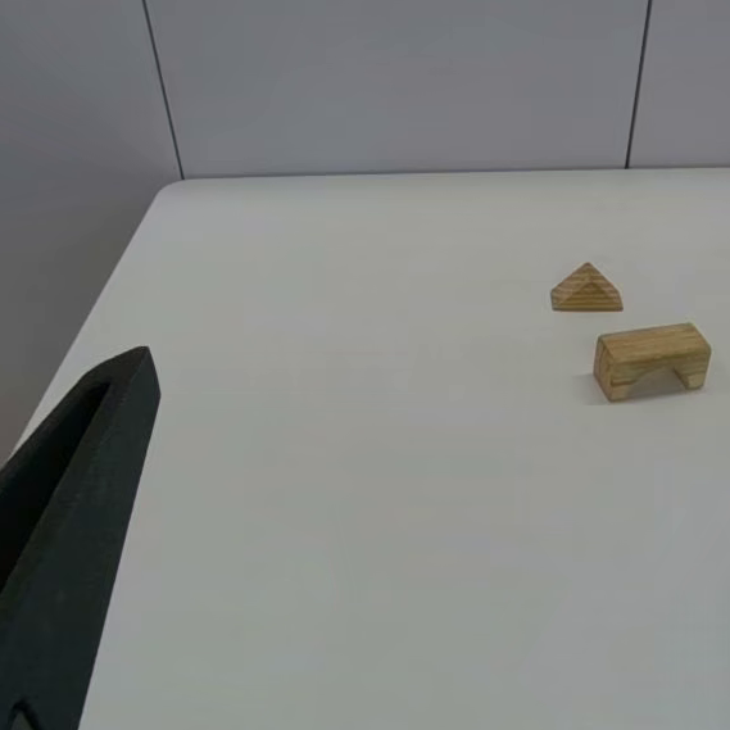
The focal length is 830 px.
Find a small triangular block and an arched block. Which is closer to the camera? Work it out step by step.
Small triangular block: pixel (588, 289), depth ≈ 55.8 cm
Arched block: pixel (651, 361), depth ≈ 47.3 cm
Comparison: 47.3 < 55.8
Closer: arched block
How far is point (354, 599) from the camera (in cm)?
38.7
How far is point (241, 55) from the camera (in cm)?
66.6
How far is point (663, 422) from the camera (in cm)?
47.4
